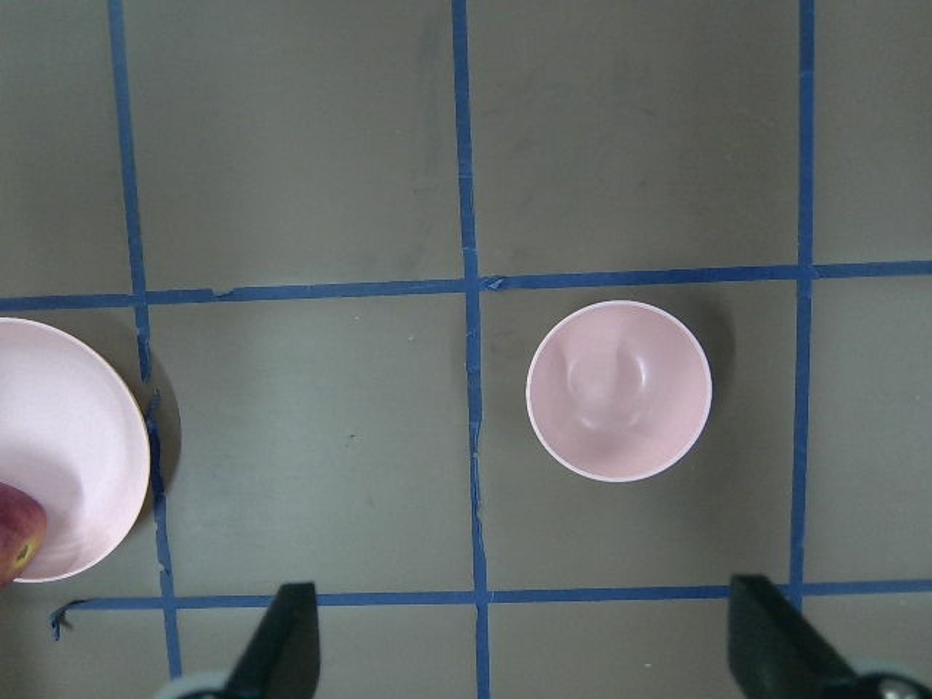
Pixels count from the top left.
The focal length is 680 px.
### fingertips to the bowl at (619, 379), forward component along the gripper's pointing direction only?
Around 327 mm forward.

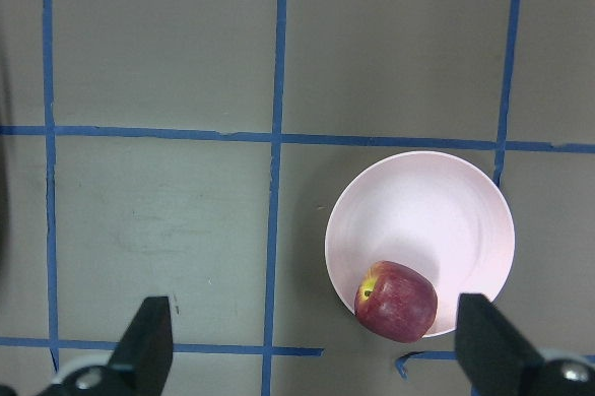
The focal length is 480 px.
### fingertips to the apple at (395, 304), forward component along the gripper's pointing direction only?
Around 272 mm forward.

